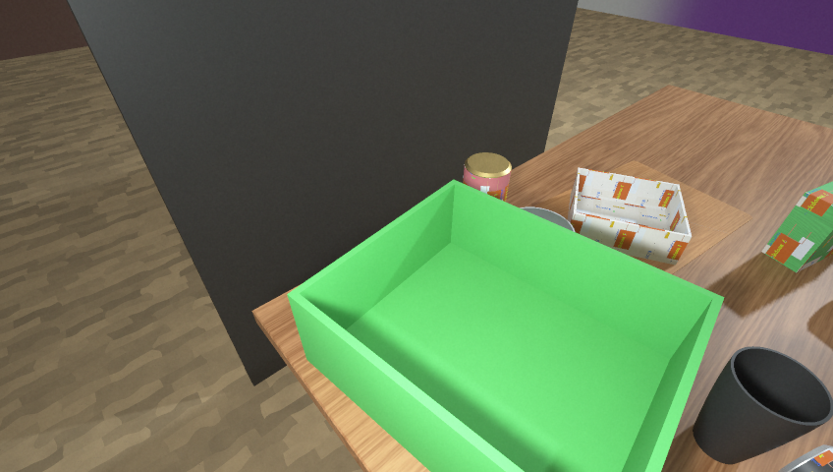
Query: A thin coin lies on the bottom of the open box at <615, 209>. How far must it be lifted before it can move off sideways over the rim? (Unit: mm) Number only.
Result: 51
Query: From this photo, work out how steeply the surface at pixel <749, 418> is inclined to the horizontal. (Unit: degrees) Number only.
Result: 85
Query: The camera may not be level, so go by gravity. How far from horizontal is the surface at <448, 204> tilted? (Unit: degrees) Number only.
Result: 90
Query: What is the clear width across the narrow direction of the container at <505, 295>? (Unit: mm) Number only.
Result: 258
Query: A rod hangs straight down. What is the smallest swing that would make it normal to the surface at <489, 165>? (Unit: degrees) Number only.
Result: 0
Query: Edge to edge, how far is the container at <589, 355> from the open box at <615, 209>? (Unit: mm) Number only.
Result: 115
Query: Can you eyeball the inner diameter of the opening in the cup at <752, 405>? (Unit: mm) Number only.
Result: 66
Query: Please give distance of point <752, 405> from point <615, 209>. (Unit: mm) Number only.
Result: 411
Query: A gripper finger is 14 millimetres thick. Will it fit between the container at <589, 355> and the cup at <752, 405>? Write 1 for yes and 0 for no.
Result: 1
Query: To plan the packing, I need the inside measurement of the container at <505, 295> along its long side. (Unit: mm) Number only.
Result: 312
